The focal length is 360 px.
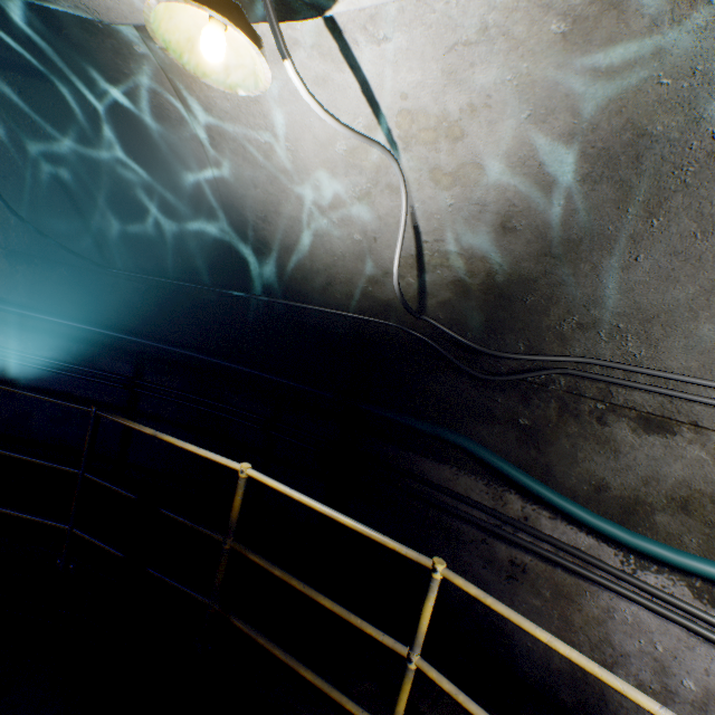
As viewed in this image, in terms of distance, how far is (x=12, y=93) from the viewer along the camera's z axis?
9.77ft

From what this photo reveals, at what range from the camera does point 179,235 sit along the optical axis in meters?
3.66

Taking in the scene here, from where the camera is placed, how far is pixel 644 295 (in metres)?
2.21

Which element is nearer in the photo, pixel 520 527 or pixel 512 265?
pixel 512 265

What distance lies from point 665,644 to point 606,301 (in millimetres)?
2259

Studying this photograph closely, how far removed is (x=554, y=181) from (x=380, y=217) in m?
1.23

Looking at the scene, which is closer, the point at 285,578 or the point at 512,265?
the point at 285,578

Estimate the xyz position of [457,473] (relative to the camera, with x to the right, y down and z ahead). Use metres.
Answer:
(0.87, 1.01, 3.12)

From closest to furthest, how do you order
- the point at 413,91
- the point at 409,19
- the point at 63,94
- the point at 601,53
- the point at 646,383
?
the point at 601,53, the point at 409,19, the point at 413,91, the point at 646,383, the point at 63,94

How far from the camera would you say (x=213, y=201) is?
3.39 meters

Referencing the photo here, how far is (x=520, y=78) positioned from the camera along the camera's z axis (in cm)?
179

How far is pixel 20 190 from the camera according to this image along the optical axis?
3.59 meters

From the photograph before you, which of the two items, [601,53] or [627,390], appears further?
[627,390]

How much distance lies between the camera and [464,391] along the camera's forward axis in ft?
10.1

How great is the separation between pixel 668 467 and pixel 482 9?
2818 mm

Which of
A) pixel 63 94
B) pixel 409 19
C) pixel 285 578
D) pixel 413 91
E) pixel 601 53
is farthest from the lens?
pixel 63 94

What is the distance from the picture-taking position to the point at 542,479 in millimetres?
2799

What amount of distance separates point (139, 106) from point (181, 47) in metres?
1.76

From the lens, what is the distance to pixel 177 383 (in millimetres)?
4098

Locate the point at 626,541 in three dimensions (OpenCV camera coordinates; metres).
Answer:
(1.77, 1.21, 2.35)

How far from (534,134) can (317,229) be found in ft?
5.86

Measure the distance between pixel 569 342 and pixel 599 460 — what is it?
0.88 m

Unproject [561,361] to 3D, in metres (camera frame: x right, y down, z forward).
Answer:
(1.46, 0.03, 2.56)
